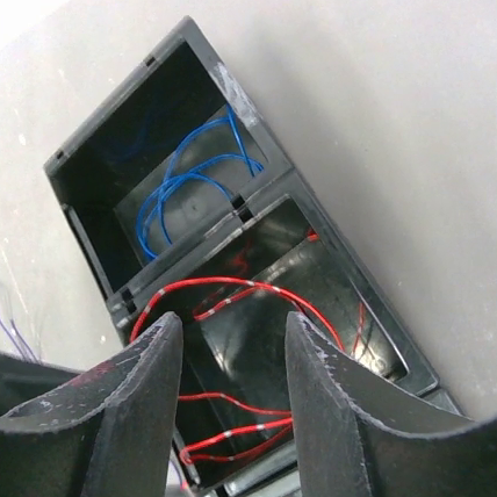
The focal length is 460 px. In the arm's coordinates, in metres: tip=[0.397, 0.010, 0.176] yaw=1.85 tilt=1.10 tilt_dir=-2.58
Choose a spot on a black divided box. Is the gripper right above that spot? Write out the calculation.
Black divided box: at (240, 216)
Where the gripper would land: (351, 327)
Error right in the picture ≈ -0.037 m
Error up in the picture ≈ 0.056 m
Picture right, in the arm's axes = (cos(yaw), sin(yaw)) = (cos(1.85), sin(1.85)) = (-0.276, 0.961)
Picture up, in the arm's axes = (-sin(yaw), cos(yaw)) = (-0.961, -0.276)
Move = error right * picture right + error up * picture up = -0.037 * (-0.276, 0.961) + 0.056 * (-0.961, -0.276) = (-0.044, -0.051) m
New position = tip + move = (0.397, 0.010) + (-0.044, -0.051) = (0.353, -0.041) m
Distance to move = sqrt((-0.044)^2 + (-0.051)^2) = 0.067 m
Lined up (within 0.02 m)? 0.067 >= 0.02, so no
